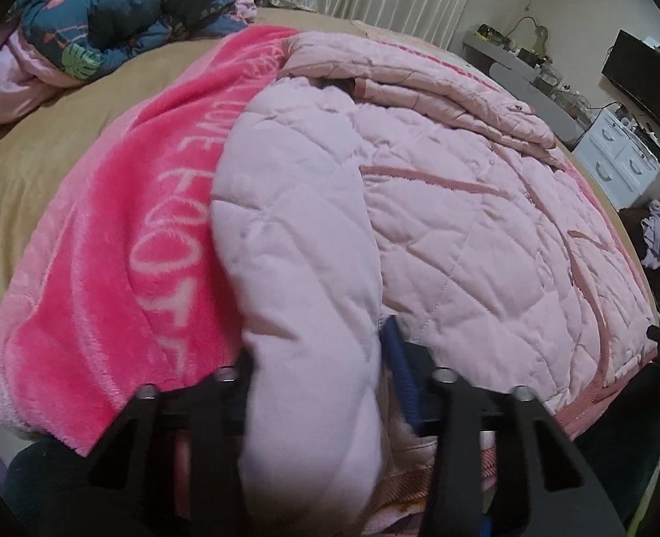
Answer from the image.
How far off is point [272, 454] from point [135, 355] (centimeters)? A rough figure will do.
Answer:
Best guess: 7 cm.
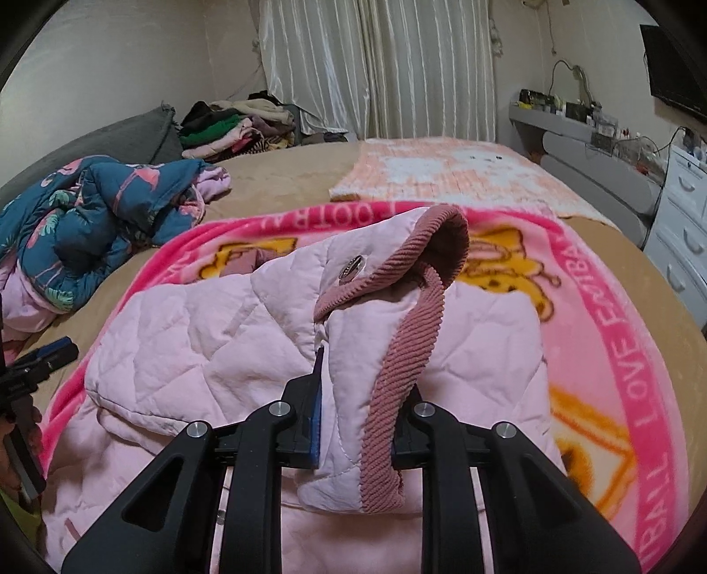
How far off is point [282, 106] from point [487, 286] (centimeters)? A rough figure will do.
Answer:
Best guess: 246 cm.
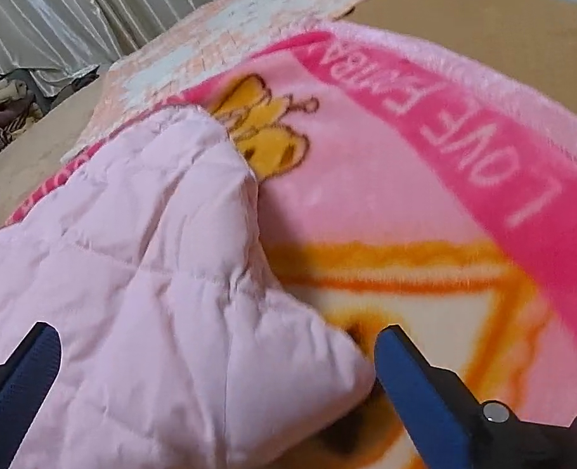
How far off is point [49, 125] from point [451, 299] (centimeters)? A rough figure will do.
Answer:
Best guess: 138 cm.
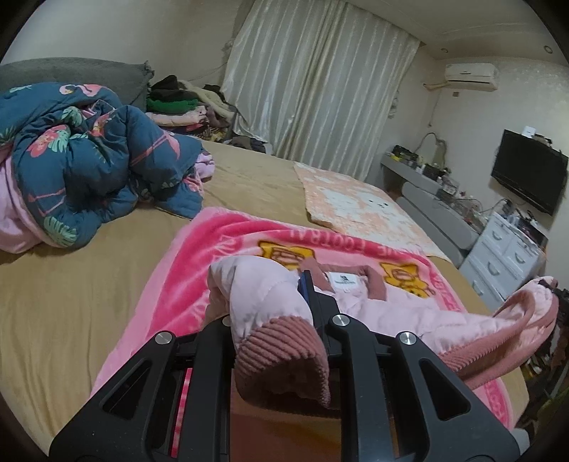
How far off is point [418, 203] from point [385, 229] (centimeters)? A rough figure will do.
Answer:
Best guess: 137 cm.
